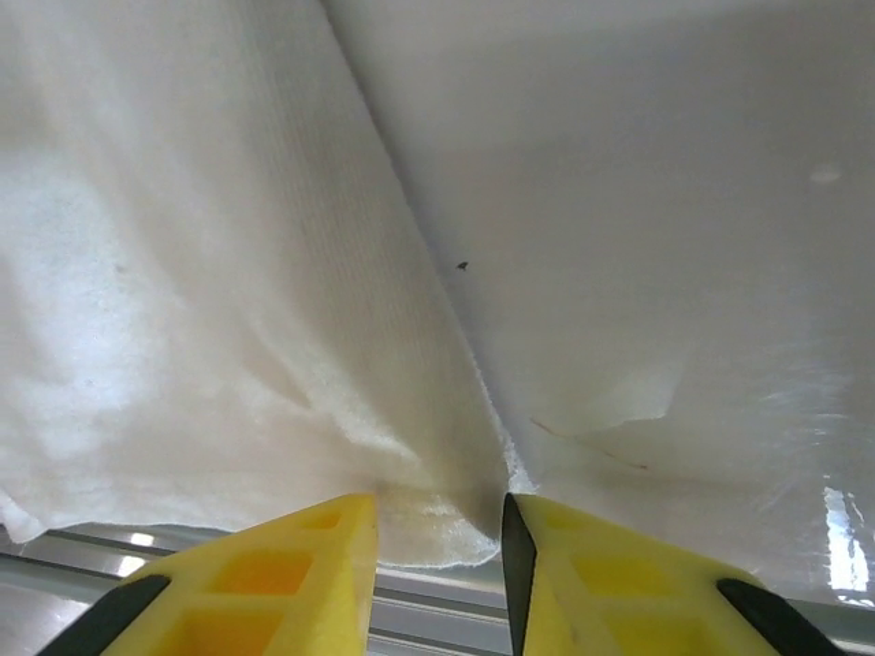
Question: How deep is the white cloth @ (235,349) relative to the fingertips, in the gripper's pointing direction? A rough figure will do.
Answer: about 1 cm

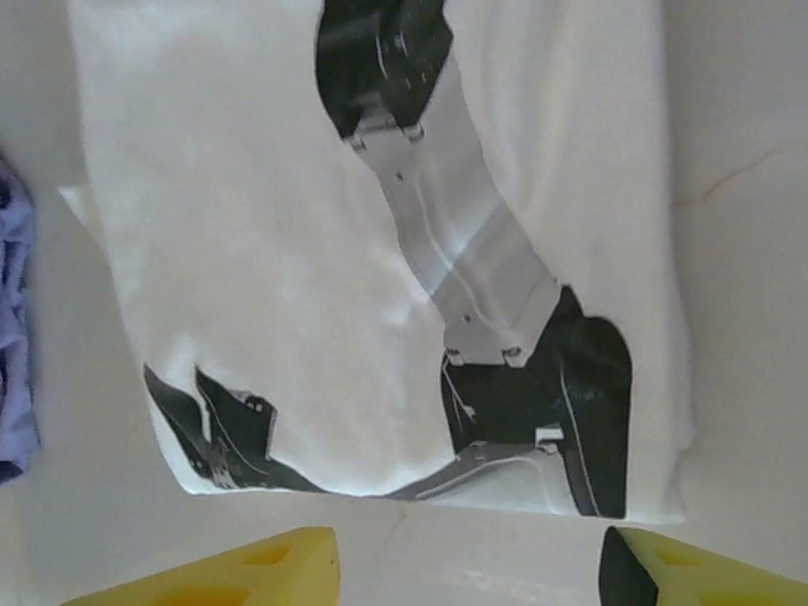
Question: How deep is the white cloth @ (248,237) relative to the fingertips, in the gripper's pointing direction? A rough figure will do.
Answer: about 16 cm

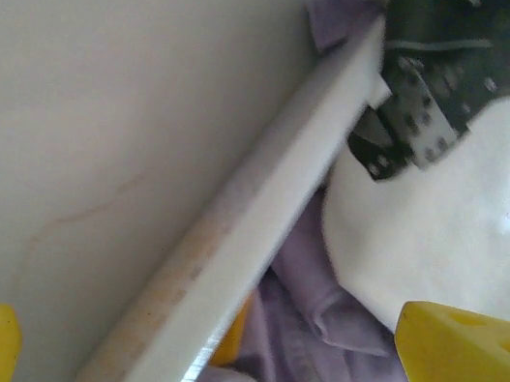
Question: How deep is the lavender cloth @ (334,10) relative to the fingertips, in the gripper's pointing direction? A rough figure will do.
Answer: about 21 cm

